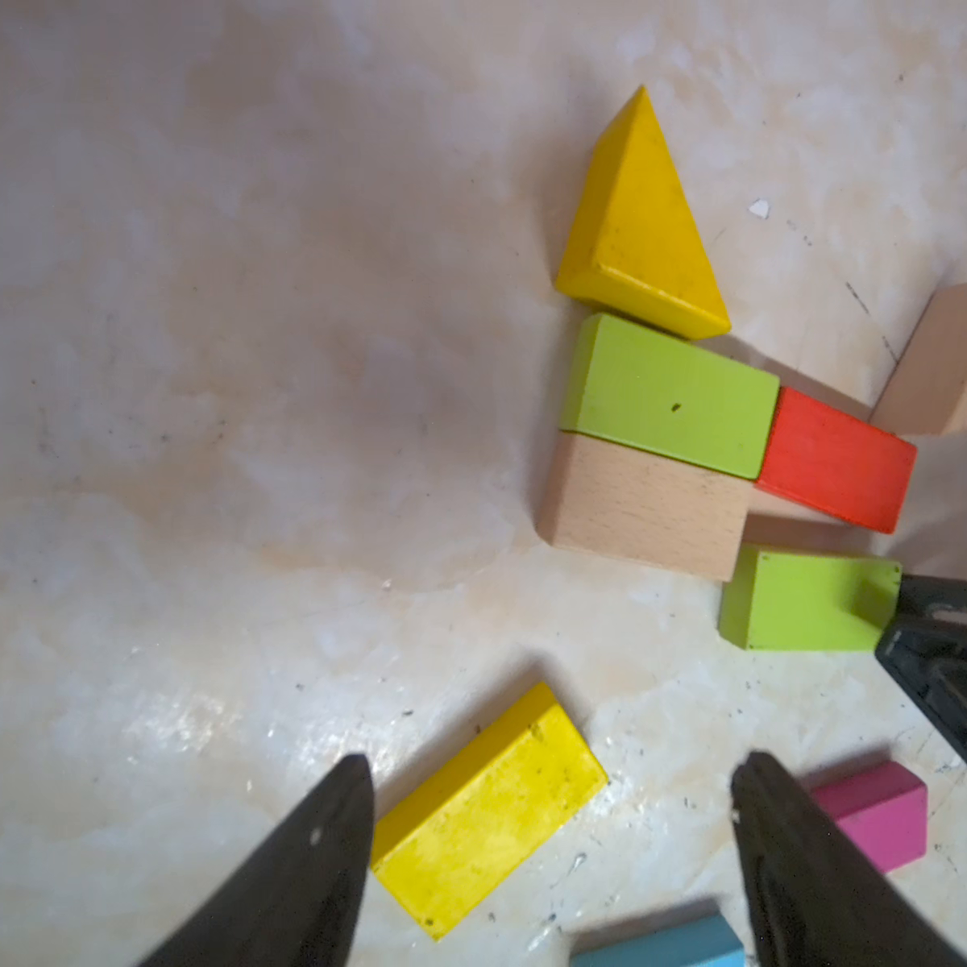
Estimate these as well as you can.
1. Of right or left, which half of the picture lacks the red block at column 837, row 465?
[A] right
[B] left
B
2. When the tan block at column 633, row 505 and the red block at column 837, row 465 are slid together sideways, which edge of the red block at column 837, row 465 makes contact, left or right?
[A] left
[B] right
A
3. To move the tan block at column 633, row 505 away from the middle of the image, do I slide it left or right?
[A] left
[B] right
B
